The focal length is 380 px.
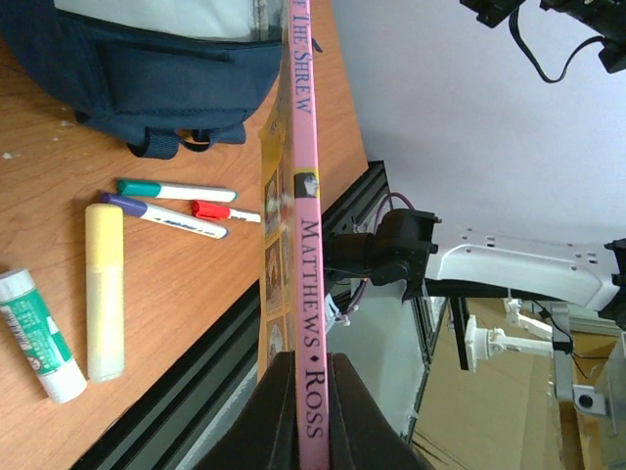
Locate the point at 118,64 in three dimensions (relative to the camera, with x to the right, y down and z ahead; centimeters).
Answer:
(-11.2, -10.2, 22.3)

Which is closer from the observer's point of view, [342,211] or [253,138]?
[253,138]

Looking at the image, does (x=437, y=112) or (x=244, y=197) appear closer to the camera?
(x=244, y=197)

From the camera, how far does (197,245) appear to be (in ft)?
1.126

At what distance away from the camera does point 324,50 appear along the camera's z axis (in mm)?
594

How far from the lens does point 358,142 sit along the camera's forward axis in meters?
0.692

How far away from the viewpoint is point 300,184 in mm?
76

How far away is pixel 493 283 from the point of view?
43.8 cm

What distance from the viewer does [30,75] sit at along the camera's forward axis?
0.700ft

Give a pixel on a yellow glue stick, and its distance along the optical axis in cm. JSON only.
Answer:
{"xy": [103, 289], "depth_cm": 25.0}

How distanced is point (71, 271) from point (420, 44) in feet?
2.105

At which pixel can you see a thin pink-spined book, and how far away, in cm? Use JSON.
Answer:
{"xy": [306, 196], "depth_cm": 7.5}

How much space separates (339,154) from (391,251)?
0.749ft

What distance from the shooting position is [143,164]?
11.83 inches

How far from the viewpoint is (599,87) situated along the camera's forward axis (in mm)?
574

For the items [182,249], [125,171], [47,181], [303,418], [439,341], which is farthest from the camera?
[439,341]

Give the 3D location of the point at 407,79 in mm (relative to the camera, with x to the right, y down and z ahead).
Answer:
(178, -284, 689)

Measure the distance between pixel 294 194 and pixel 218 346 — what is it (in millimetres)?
314

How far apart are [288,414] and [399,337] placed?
0.802 meters
